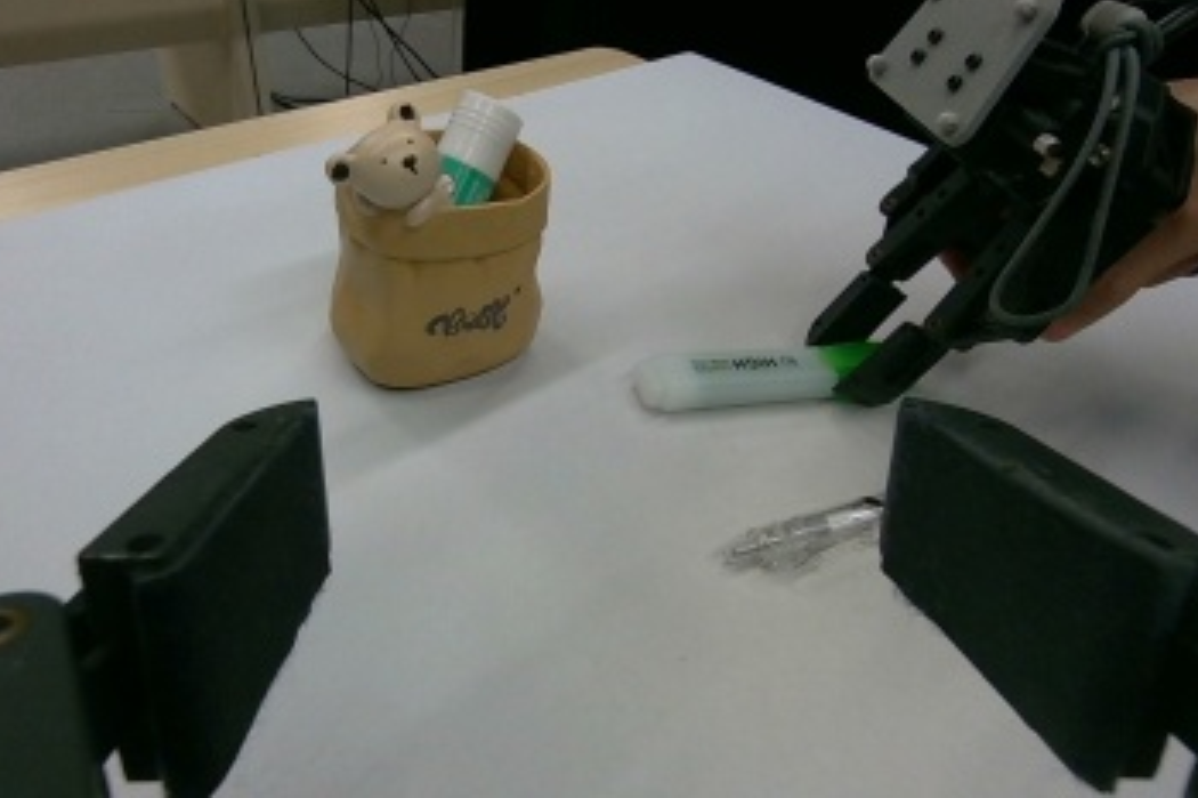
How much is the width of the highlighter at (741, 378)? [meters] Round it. 0.02
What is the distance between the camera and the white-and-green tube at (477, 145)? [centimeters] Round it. 27
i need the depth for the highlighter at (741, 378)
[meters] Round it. 0.29
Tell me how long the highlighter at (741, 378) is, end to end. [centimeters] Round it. 9
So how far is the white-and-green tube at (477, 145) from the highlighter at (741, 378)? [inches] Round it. 5
